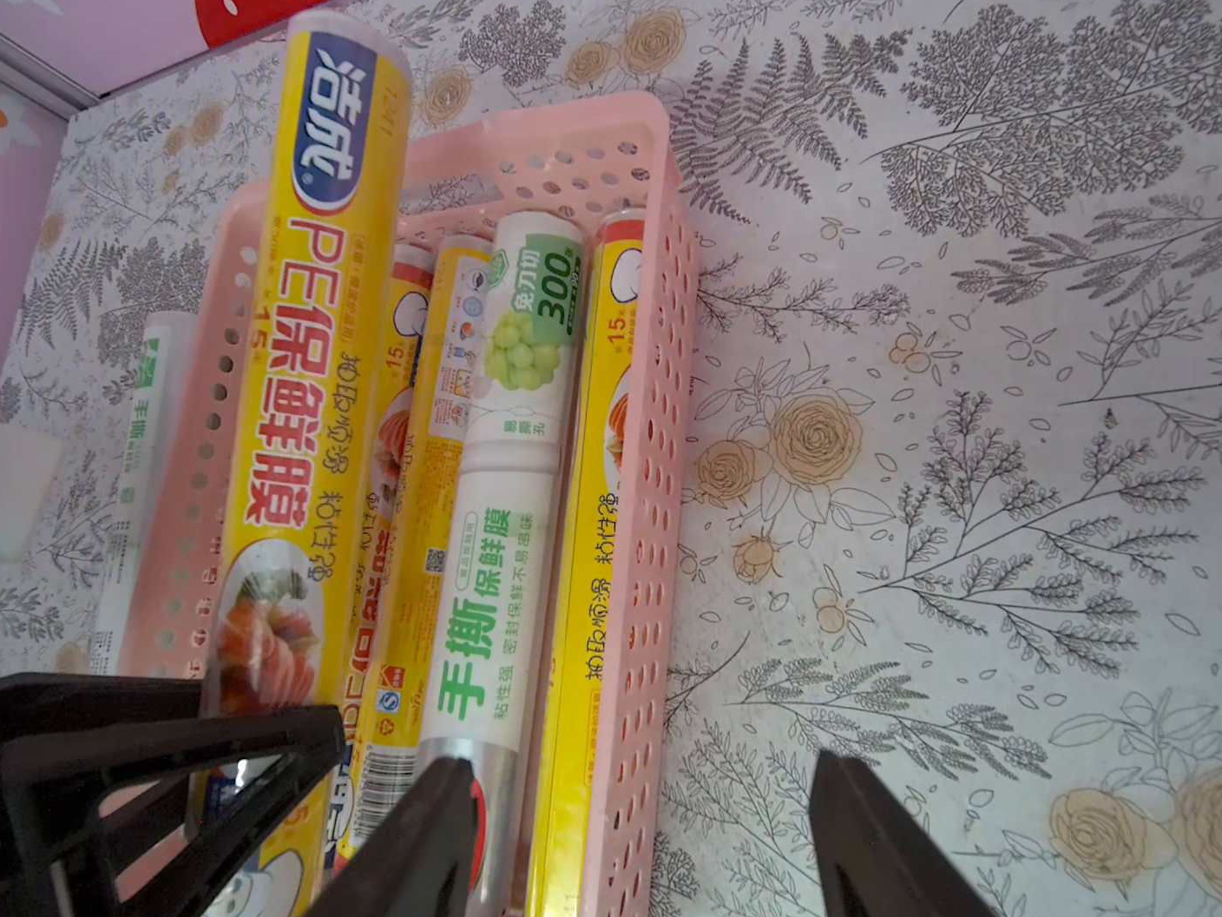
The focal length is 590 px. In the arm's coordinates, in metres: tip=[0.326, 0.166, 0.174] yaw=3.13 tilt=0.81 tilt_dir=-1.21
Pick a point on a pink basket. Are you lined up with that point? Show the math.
Pink basket: pixel (581, 161)
Where the gripper would land, going straight down: (780, 705)
Offset right in the picture ≈ -0.062 m
Offset up in the picture ≈ 0.209 m
Picture right, in the arm's axes = (cos(yaw), sin(yaw)) = (cos(3.13), sin(3.13)) = (-1.000, 0.012)
Picture up, in the arm's axes = (-sin(yaw), cos(yaw)) = (-0.012, -1.000)
Move = offset right * picture right + offset up * picture up = -0.062 * (-1.000, 0.012) + 0.209 * (-0.012, -1.000) = (0.059, -0.210) m
New position = tip + move = (0.326, 0.166) + (0.059, -0.210) = (0.385, -0.044) m
Length of the move = sqrt(0.059^2 + (-0.210)^2) = 0.218 m
Lined up (within 0.02 m)? 0.218 >= 0.02, so no
